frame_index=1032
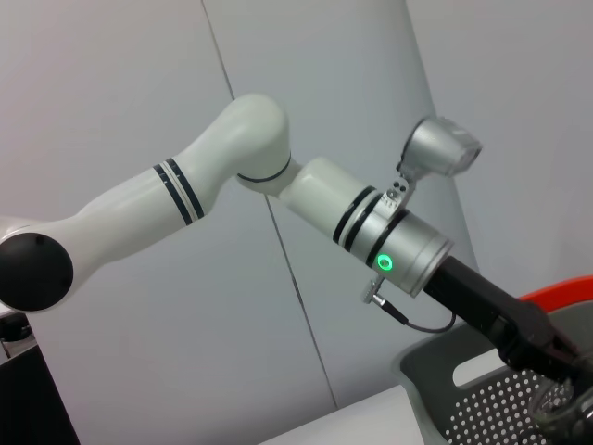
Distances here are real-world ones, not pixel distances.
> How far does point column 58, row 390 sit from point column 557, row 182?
~31.1 inches
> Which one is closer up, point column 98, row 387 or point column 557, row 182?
point column 557, row 182
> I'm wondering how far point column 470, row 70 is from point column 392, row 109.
~5.4 inches
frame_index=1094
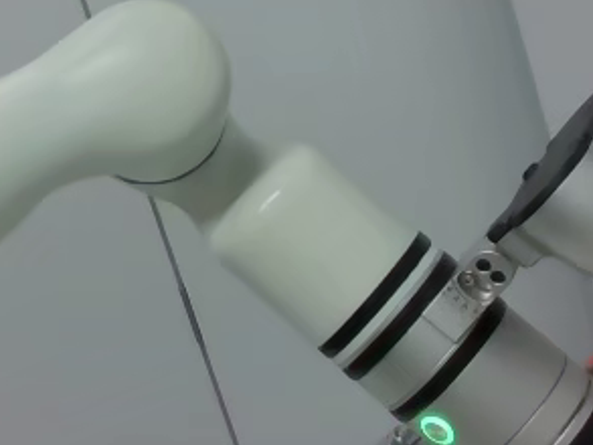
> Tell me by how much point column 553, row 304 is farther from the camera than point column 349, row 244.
~19.3 inches
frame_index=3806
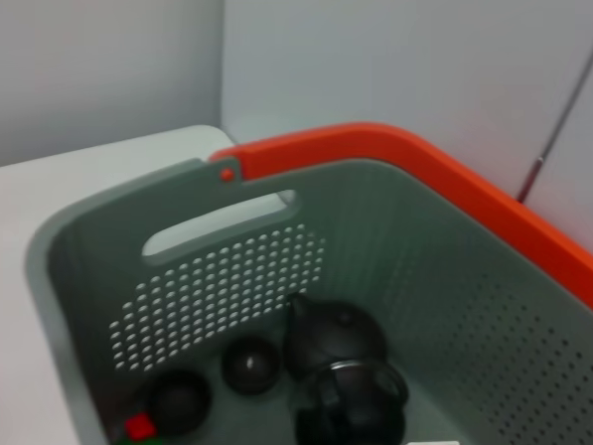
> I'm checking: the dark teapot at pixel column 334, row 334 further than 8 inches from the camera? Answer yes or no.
yes
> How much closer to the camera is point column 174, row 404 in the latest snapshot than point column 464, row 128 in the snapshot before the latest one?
19.3 inches
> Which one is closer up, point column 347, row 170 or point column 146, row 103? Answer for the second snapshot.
point column 146, row 103
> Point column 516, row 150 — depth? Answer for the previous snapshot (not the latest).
~36.6 inches
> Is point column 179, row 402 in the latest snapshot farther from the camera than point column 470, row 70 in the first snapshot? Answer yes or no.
no
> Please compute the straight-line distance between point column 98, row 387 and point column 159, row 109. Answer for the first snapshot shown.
~17.6 inches
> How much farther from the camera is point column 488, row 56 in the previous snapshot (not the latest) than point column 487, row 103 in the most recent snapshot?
19.9 inches
